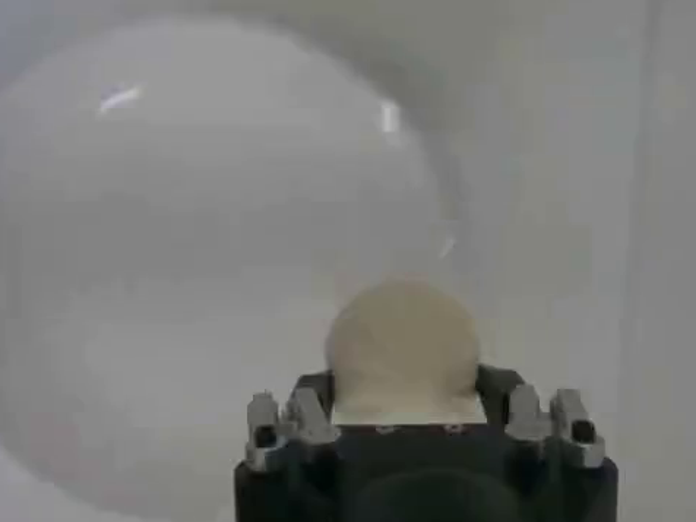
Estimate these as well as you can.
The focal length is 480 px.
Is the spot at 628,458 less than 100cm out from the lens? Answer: Yep
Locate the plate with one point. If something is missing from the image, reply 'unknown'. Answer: 179,255
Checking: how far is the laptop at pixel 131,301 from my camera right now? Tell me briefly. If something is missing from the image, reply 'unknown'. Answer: unknown
